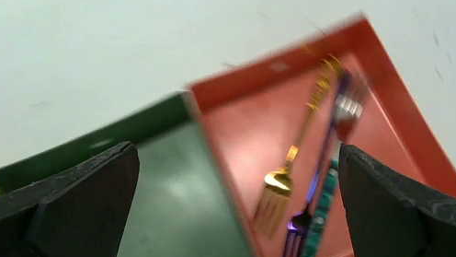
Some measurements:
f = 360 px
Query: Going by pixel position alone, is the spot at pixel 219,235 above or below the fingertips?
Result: In the frame, the spot at pixel 219,235 is below the fingertips.
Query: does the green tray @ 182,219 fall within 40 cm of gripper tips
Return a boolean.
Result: true
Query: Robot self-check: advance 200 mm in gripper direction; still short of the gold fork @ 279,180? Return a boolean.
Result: false
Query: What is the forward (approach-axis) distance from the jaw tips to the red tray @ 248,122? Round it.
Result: 0.14 m from the fingertips.
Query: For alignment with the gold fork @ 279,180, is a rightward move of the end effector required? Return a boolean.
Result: true
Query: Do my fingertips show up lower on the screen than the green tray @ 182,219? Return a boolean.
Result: False.
